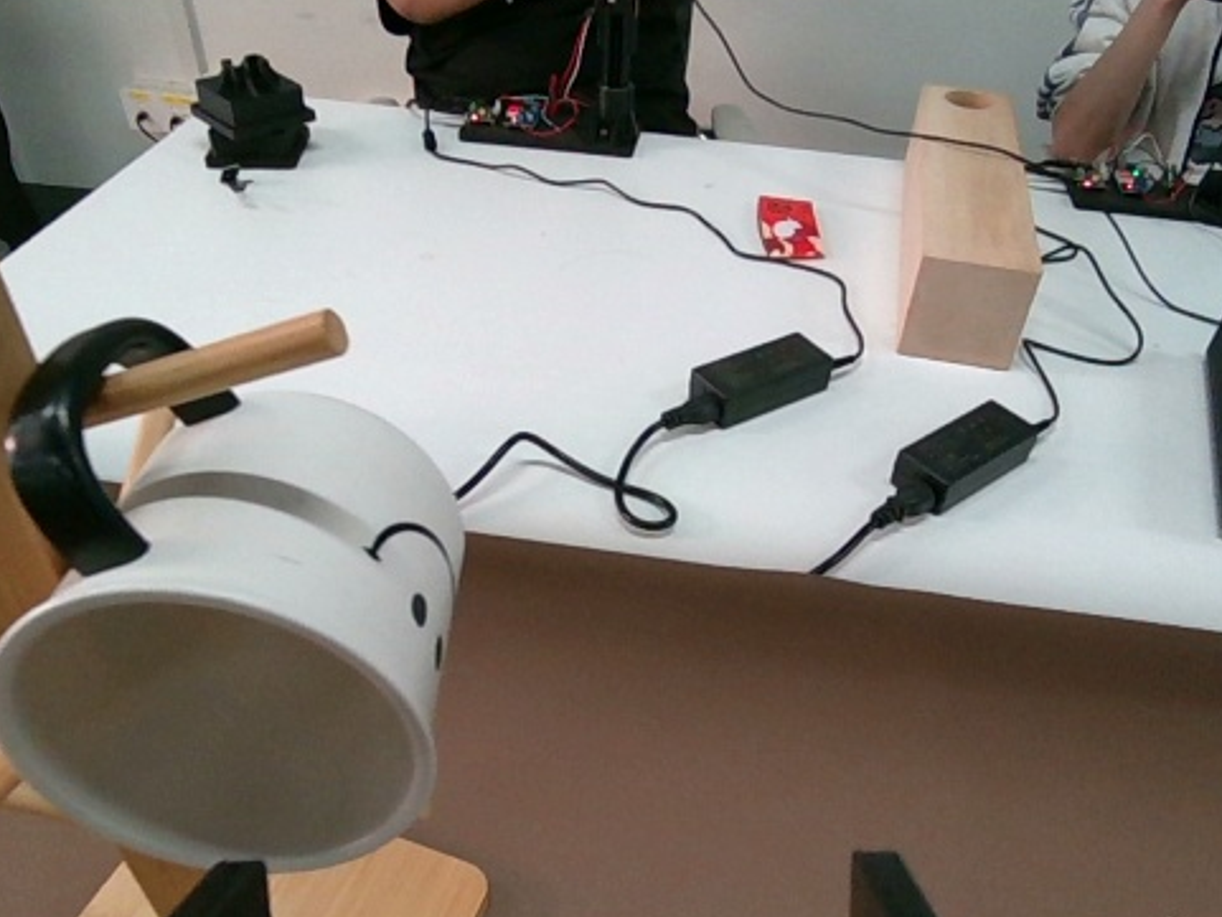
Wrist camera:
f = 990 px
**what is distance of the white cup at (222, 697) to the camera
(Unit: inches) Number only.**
9.4

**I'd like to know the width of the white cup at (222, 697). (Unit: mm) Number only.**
79

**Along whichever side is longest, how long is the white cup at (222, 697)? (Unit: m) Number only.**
0.119

